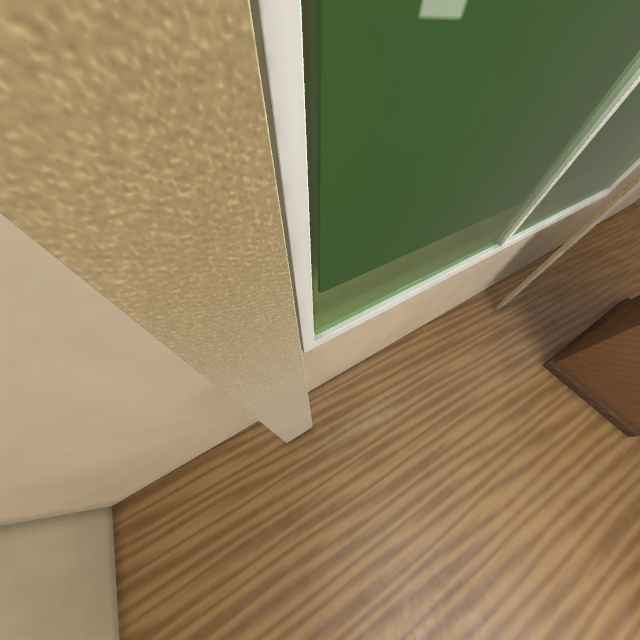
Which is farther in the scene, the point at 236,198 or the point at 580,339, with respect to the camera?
the point at 580,339

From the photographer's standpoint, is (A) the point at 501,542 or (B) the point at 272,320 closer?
(B) the point at 272,320

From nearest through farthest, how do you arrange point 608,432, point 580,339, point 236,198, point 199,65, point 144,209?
point 199,65, point 144,209, point 236,198, point 608,432, point 580,339

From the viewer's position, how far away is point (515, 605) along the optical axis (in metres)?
0.890

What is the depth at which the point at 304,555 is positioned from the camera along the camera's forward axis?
0.965 m

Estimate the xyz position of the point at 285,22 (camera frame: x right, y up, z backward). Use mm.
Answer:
(-23, 199, -150)

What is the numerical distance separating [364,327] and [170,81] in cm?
98.0

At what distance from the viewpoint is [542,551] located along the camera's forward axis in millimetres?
974

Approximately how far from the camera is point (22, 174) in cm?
11.6

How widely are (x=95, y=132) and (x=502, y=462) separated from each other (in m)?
1.696

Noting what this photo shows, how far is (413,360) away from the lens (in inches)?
57.61

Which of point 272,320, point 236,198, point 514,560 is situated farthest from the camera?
point 514,560

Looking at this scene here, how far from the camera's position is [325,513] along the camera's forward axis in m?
1.041

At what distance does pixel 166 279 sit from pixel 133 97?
0.390 ft

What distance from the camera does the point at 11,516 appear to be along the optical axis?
679 millimetres

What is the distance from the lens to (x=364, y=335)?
3.686 ft

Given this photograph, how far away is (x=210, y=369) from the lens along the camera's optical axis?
33.1cm

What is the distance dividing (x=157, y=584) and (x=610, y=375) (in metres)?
2.352

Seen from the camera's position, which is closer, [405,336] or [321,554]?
[321,554]

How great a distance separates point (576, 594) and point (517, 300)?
159.0 cm

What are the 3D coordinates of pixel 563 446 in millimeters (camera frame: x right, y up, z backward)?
(1294, -673, -1195)

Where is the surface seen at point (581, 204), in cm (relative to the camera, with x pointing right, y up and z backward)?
(103.1, 45.5, -88.6)

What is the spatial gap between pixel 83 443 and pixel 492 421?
5.732ft
